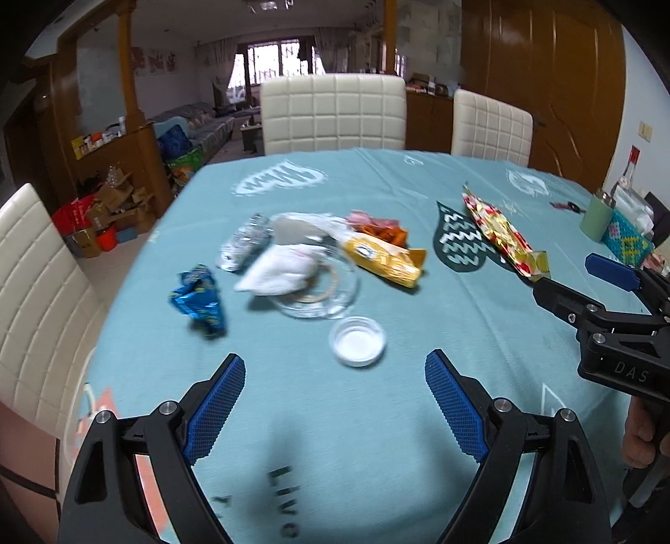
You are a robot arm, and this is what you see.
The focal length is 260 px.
<question>Hit the blue foil wrapper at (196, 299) from its left side, as seen in the image: would it move toward the picture's middle?</question>
<answer>yes</answer>
<question>Going to the white plastic lid after the blue foil wrapper, would the gripper head right or left?</question>
<answer>right</answer>
